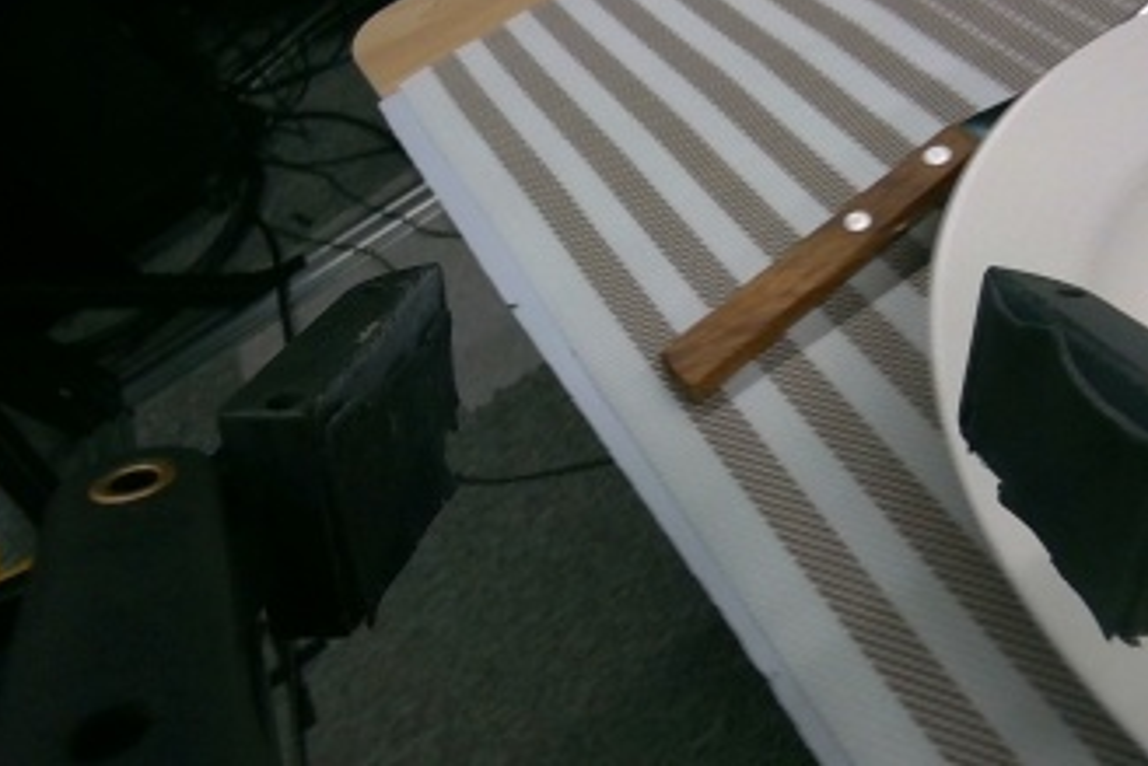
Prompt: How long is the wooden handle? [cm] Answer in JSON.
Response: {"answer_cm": 9.7}

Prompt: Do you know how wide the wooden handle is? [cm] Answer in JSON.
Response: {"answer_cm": 1.4}

